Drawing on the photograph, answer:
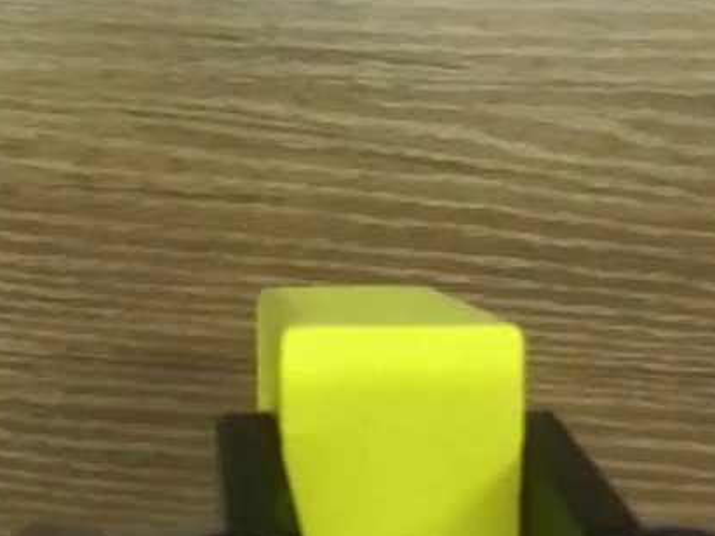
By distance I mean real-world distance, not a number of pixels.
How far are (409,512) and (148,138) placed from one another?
0.412ft

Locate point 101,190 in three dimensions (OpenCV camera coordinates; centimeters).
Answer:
(-5.3, -1.6, 26.1)

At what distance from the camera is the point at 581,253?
0.276 m

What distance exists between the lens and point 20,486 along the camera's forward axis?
264mm

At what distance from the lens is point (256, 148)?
0.867ft

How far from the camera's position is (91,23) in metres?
0.257

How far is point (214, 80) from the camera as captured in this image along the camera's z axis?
0.262 m

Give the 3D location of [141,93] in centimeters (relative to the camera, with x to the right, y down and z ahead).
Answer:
(-4.4, -3.6, 26.0)

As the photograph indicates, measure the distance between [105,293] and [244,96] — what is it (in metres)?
0.050

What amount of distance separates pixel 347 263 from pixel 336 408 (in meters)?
0.112

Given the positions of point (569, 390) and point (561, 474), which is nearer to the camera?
point (561, 474)

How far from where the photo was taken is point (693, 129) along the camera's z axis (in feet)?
0.907

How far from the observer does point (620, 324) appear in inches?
10.97

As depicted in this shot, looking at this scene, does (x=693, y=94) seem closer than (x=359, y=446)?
No

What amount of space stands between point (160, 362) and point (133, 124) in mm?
50

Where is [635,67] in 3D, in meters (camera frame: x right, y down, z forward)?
(0.055, -0.040, 0.273)

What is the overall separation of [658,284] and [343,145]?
73 millimetres

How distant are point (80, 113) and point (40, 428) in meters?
0.067

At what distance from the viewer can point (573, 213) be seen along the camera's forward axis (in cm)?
27.5

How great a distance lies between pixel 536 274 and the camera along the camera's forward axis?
0.903 ft
